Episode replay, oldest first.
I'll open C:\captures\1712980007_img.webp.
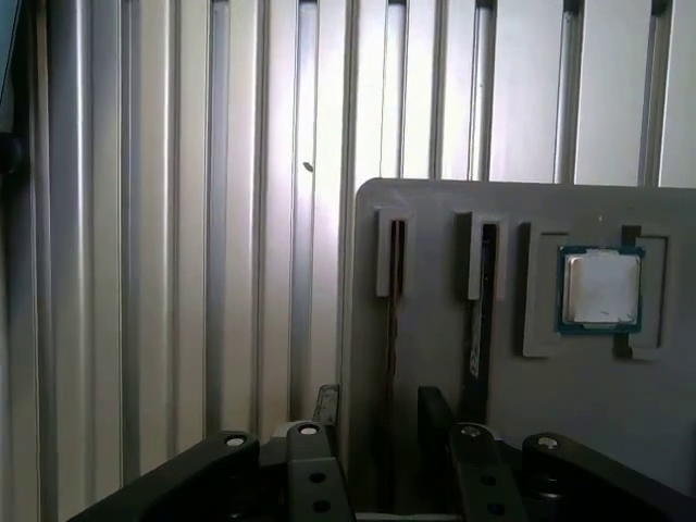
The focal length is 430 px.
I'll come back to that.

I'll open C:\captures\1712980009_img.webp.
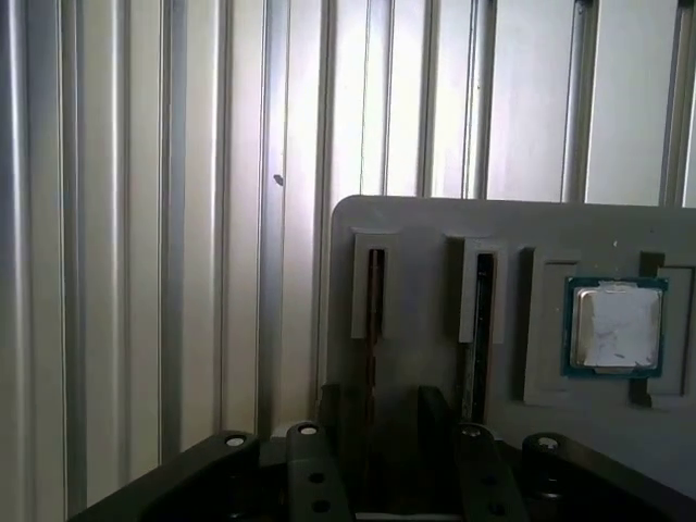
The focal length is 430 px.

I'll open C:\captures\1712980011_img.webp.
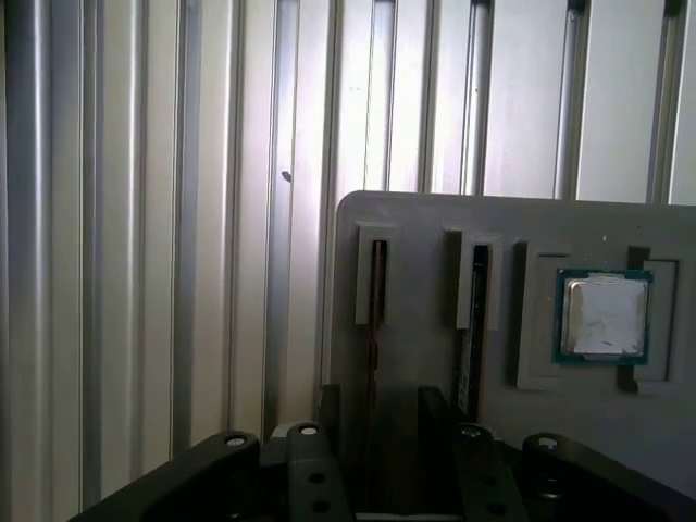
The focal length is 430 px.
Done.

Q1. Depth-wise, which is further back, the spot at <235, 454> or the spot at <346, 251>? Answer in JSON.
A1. {"estimate": "spot at <346, 251>"}

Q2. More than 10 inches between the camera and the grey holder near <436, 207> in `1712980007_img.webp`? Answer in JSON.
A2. {"estimate": false}

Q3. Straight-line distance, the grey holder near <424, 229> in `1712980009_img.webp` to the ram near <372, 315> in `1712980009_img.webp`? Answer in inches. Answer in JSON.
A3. {"estimate_in": 1.5}

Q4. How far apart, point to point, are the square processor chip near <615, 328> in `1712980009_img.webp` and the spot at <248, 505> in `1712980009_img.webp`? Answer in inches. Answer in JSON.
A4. {"estimate_in": 5.3}

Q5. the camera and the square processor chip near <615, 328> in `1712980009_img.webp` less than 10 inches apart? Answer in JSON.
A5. {"estimate": true}

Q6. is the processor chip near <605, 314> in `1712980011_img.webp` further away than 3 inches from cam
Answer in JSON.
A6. {"estimate": true}

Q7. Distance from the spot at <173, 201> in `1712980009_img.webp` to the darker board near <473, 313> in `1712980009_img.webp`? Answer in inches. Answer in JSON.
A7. {"estimate_in": 4.8}

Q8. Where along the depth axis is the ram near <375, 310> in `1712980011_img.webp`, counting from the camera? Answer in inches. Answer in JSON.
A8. {"estimate_in": 6.6}

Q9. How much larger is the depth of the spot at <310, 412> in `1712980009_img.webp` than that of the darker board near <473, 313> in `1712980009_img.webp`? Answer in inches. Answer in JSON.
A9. {"estimate_in": 1.0}

